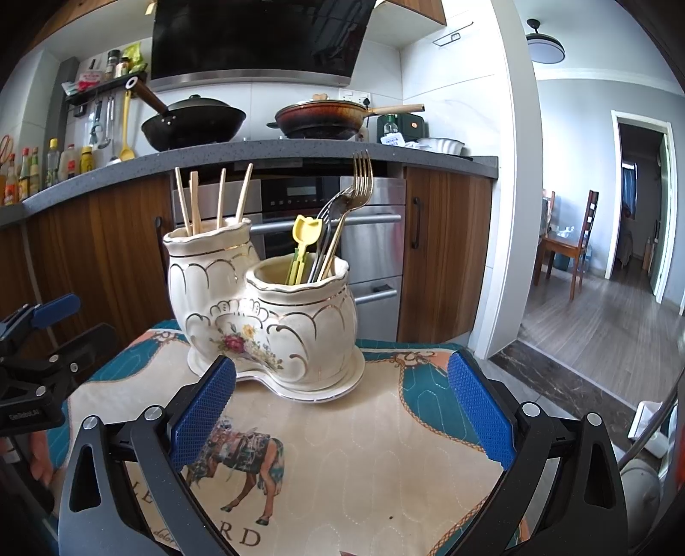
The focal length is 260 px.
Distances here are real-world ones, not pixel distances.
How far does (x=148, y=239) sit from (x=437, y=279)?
2.826 feet

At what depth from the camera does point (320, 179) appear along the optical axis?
0.591 m

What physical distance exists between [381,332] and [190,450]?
2.630ft

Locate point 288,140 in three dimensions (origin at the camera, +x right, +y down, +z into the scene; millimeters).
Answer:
(-116, -307, 500)

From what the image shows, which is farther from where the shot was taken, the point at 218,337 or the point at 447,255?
the point at 447,255

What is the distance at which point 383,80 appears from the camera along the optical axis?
1.085 m

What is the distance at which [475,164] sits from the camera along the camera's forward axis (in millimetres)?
752

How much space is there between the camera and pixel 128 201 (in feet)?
1.343

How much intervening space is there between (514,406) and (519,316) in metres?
1.277

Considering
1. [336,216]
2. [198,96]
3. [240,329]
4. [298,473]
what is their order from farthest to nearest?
[198,96] → [336,216] → [240,329] → [298,473]

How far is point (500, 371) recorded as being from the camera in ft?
3.080

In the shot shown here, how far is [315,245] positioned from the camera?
0.229 m

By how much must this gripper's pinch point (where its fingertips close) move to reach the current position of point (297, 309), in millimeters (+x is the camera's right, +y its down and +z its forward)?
(-32, -18, 48)

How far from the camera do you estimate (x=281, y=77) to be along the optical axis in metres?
0.863

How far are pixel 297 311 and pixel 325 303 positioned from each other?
21mm

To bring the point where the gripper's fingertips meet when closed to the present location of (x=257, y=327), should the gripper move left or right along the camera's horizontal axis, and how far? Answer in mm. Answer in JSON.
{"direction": "left", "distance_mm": 64}

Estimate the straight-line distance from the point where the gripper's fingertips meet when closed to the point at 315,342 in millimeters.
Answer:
58

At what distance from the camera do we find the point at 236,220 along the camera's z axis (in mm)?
235

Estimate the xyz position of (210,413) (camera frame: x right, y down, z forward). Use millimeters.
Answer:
(-47, 47, 77)

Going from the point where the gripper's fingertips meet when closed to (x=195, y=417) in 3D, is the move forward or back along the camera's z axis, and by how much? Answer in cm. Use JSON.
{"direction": "back", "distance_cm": 6.2}

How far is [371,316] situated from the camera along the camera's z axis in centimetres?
79.1

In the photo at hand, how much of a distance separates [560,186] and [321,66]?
3159 mm

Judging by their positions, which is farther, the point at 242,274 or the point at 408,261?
the point at 408,261

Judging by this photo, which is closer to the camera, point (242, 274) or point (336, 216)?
point (242, 274)

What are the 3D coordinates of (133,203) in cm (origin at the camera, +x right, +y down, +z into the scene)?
(-45.1, -17.2, 41.7)

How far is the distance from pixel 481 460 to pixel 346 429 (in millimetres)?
113

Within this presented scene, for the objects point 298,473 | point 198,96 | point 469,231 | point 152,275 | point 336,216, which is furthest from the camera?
point 469,231
